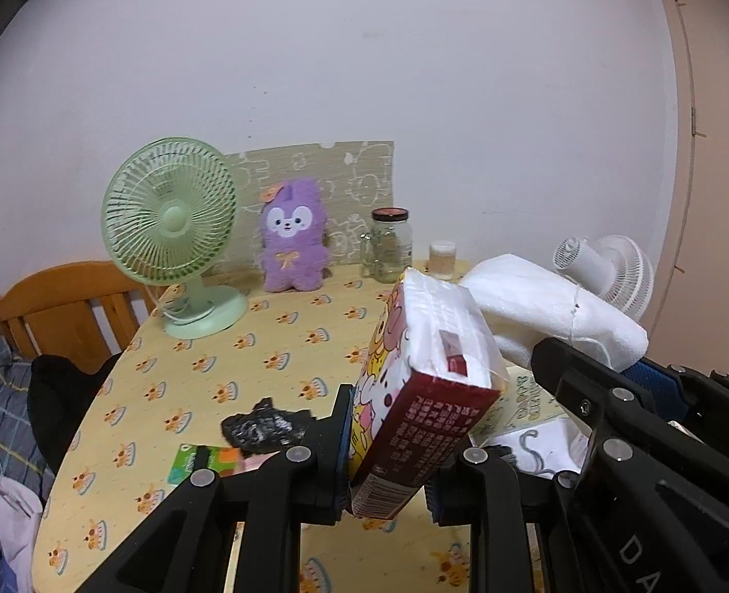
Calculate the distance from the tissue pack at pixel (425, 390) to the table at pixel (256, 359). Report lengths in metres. 0.413 m.
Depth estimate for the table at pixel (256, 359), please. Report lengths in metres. 0.429 m.
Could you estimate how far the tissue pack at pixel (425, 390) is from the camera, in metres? 0.058 m.
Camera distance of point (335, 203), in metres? 0.659 m.
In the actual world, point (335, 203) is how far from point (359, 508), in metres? 0.634 m.
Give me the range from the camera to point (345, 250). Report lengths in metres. 0.710 m.
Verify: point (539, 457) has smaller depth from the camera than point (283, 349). Yes.
